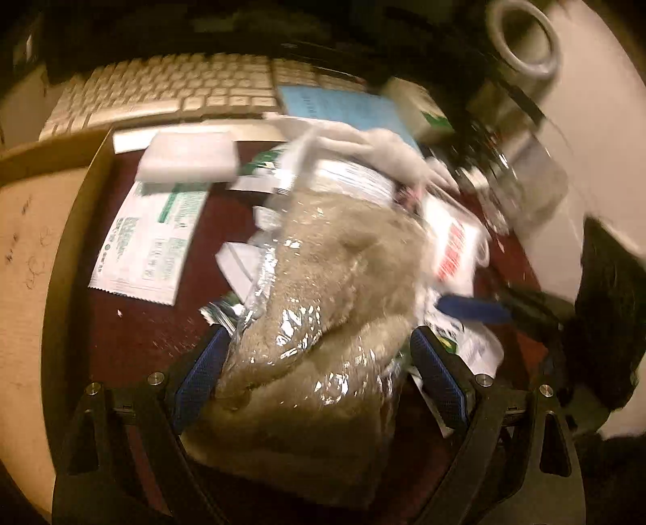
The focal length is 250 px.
The surface at <210, 241> — depth?
15.3 centimeters

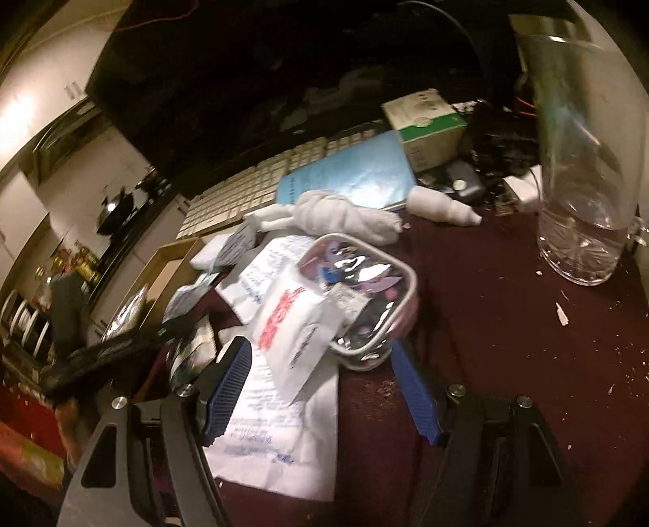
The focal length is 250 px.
The surface at <309, 427> — depth?
13.0 centimeters

